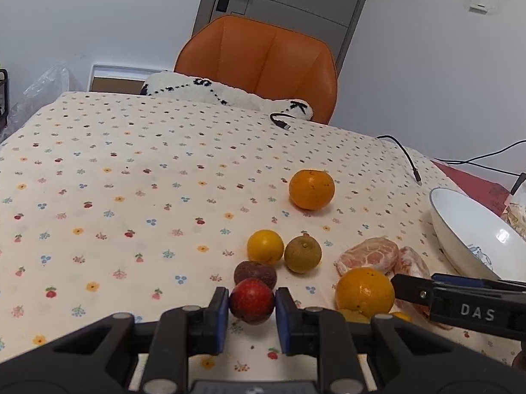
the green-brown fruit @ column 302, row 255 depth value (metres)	0.21
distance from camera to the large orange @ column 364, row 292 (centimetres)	18
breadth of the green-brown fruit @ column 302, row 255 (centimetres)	3
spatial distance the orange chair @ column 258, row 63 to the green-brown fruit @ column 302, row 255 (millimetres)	837
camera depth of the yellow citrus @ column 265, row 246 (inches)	8
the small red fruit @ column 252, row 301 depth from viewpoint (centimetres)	15
